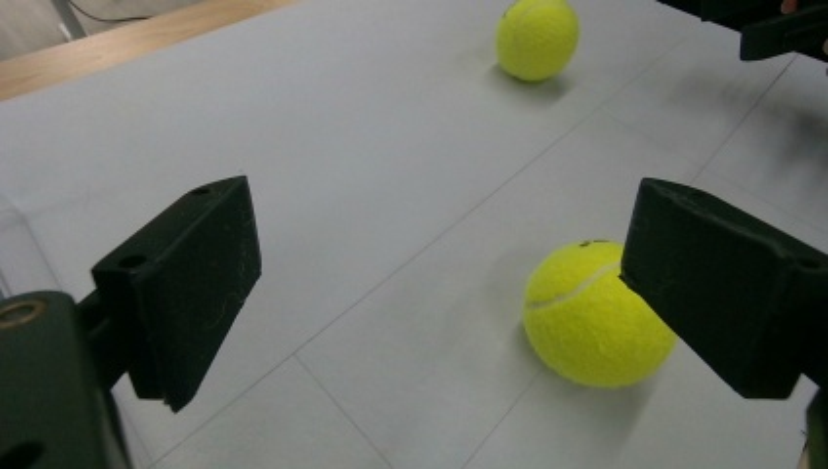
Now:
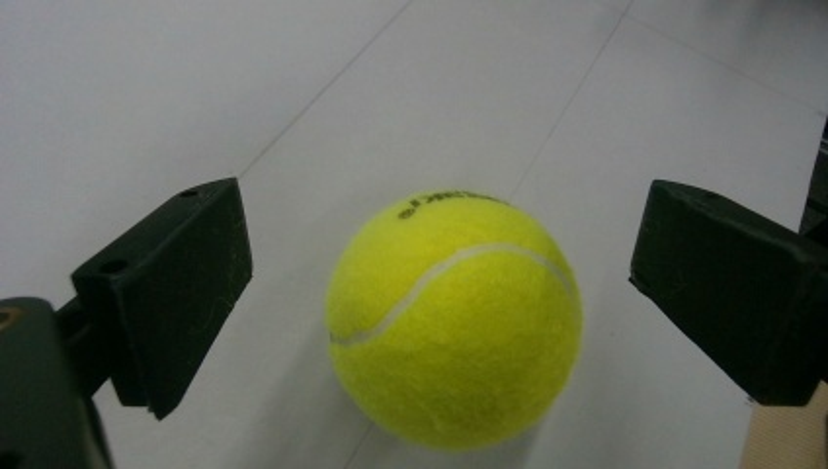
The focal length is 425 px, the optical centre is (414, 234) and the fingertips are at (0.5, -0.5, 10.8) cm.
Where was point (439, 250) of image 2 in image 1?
[607, 259]
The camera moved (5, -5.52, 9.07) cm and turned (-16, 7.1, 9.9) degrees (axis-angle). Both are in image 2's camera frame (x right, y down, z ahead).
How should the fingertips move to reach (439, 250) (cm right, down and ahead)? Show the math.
Match in image 1: (607, 259)
Lens distortion: small
Without the rotation = (607, 259) rotated by (16, -7.1, -9.9) degrees = (543, 112)
Disparity in y = 112 − 250 = -138 px
Pixels from centre = 112 − 234 = -122 px
Depth = (focal length × move down − pixels from centre × move ahead) ÷ disparity = (425 × (-5.52) − (-122) × 9.07) ÷ (-138) = (-2346 − (-1106.54)) ÷ (-138) = -1239.46 ÷ (-138) = 9.0 cm
Right of the camera = (x − centre x) × depth ÷ focal length = (439 − 414) × 9.0 ÷ 425 = 0.5 cm
Down from the camera = (y − centre y) × depth ÷ focal length = (250 − 234) × 9.0 ÷ 425 = 0.3 cm
From the fingertips = (right, down, depth) − fingertips = (0.5, 0.3, 9.0) − (0.5, -0.5, 10.8) = (0.0, 0.8, -1.8) cm
Between the fingers? yes
